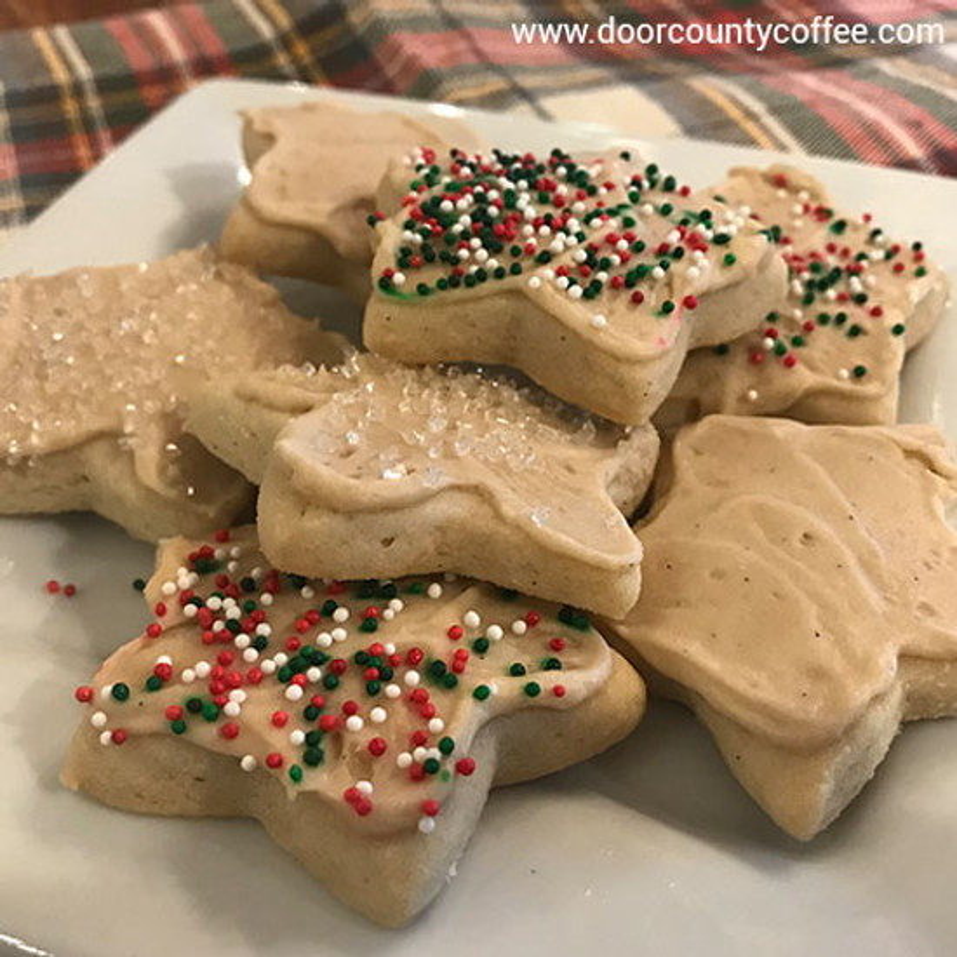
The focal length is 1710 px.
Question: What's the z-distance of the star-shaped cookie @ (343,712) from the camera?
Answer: 20.4 cm

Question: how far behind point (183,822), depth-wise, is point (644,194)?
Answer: 4.5 cm

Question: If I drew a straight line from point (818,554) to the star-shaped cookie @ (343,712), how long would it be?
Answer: 6.5 cm

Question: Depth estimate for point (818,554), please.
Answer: 22.2 cm

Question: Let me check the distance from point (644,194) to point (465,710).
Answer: 9.0 cm

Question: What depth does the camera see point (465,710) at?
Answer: 20.3 cm

